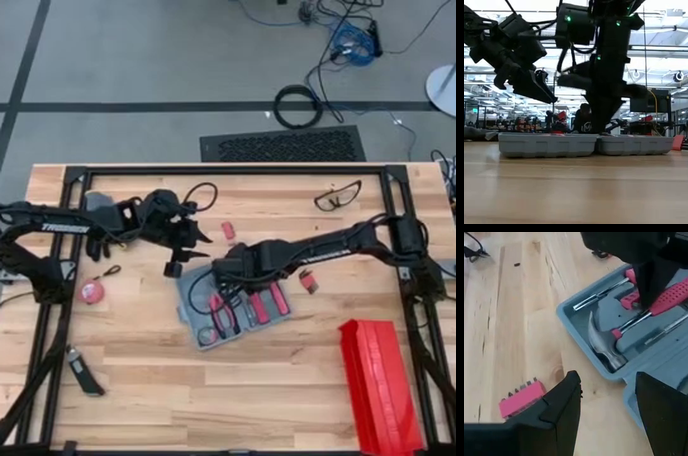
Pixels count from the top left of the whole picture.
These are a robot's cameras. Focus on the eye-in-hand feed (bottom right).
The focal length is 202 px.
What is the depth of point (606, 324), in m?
0.227
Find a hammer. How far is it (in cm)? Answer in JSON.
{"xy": [607, 344], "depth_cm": 21.1}
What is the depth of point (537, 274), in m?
0.326
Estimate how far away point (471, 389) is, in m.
0.239
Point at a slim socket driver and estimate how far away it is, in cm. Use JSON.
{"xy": [595, 297], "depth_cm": 24.7}
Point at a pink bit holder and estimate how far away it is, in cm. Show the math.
Position in the image: (520, 397)
Edge pixels: (500, 411), (543, 384)
Apparent size = √((543 − 500)² + (411 − 384)²) = 51 px
True size ≈ 5.1 cm
Distance = focal length × true size ÷ apparent size = 202 × 5.1 ÷ 51 = 20.2 cm
